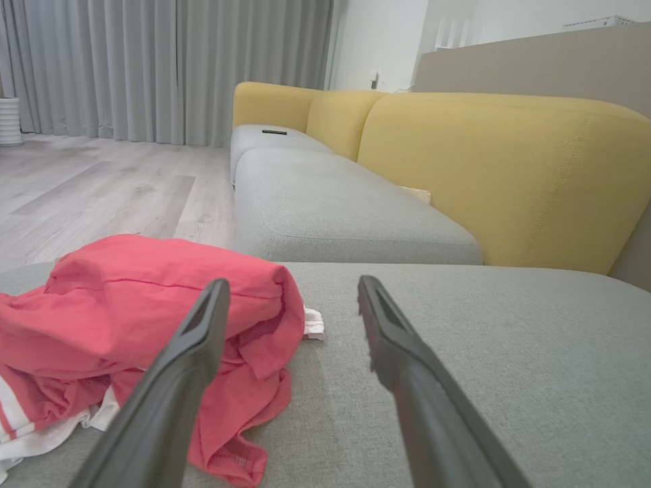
1. If you stretched a string from the point at (338, 241) straight to the yellow backrest @ (508, 176), how long would it be? (Unit: millimetres)
457 millimetres
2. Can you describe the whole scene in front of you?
I'm looking across a living room with a grey and yellow sofa running back along the right side. A crumpled red garment with some white fabric lies on the grey surface in front of me. Grey curtains hang at the back, above a light wood-look floor.
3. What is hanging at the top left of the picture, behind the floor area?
It is a long grey curtain.
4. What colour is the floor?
The floor is a pale greyish wood colour.
